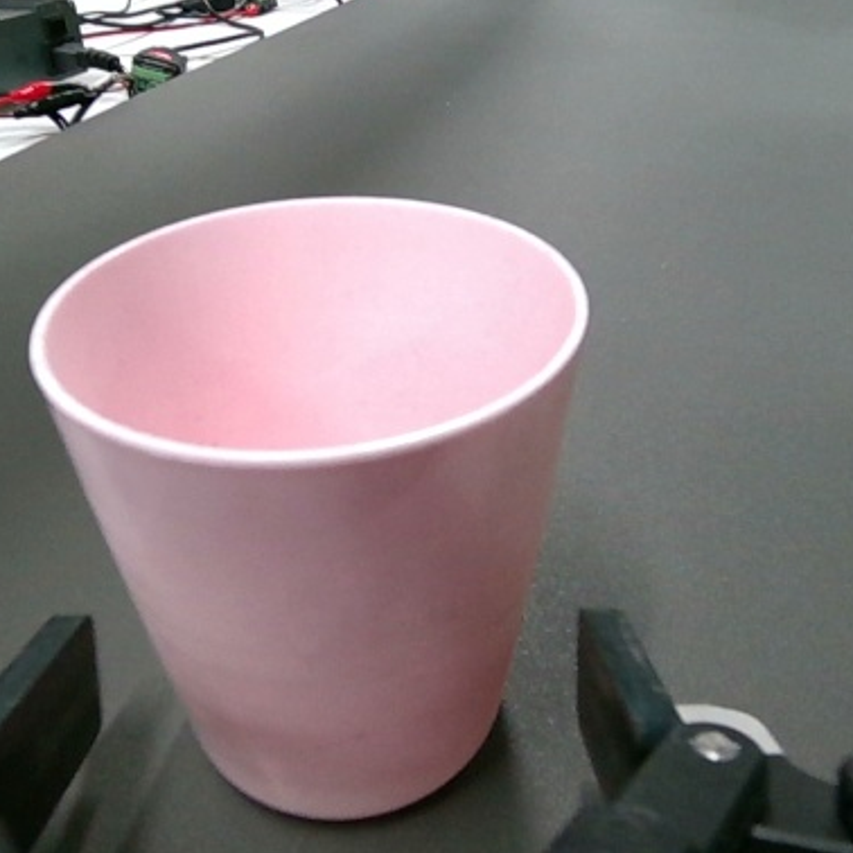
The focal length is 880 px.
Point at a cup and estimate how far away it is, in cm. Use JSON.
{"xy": [323, 472], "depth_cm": 9.0}
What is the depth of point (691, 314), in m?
0.286
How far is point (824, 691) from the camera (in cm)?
15.9
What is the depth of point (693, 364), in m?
0.261
